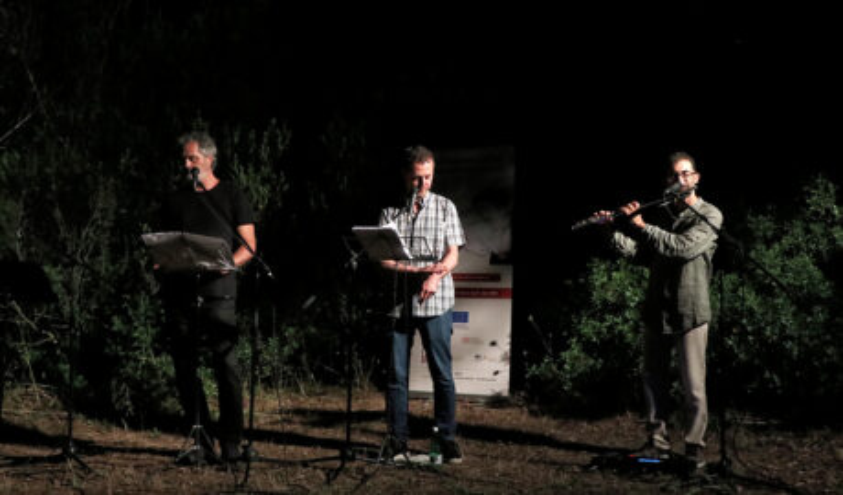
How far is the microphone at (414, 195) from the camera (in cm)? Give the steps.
Edges: (418, 177), (412, 213)
True size parallel to the image plane ~ 22.2 cm
Size in pixels = sqrt((418 - 412)**2 + (213 - 177)**2) = 36 px
Focal length ~ 860 px
Distance = focal length * true size / size in pixels = 860 * 22.2 / 36 = 530.3 cm
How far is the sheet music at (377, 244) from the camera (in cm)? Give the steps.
Edges: (352, 227), (411, 258)
True size parallel to the image plane ~ 36.1 cm
Size in pixels = sqrt((411 - 352)**2 + (258 - 227)**2) = 67 px
Distance = focal length * true size / size in pixels = 860 * 36.1 / 67 = 463.4 cm
